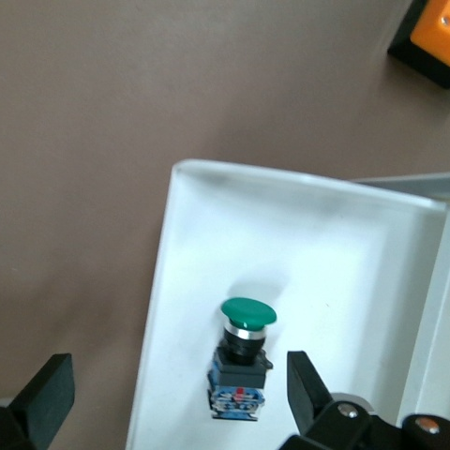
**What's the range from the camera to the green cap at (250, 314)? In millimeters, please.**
Estimated at 244 mm.

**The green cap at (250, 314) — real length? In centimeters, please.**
close to 3.7 cm

